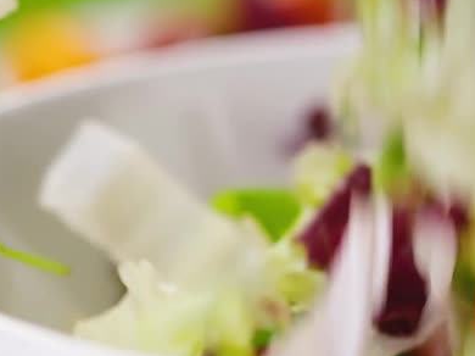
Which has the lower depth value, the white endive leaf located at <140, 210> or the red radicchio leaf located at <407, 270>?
red radicchio leaf
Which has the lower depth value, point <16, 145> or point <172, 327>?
point <172, 327>
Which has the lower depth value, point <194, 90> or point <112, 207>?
point <112, 207>
